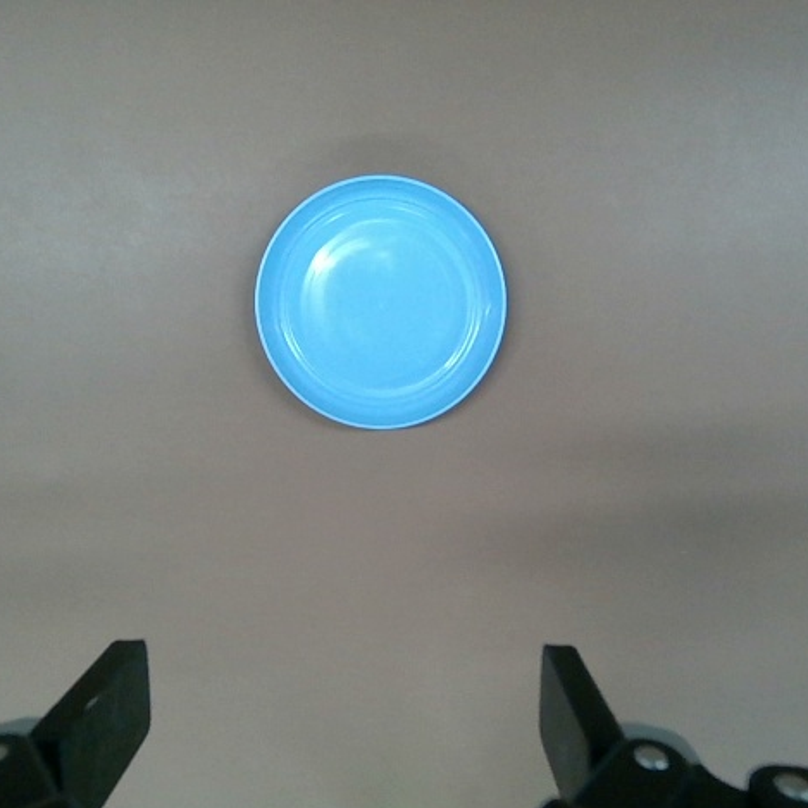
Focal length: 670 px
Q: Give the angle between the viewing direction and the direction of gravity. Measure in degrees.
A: 8 deg.
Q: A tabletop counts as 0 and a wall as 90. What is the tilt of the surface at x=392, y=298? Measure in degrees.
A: 1 deg.
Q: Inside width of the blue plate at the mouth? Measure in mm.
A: 182mm.
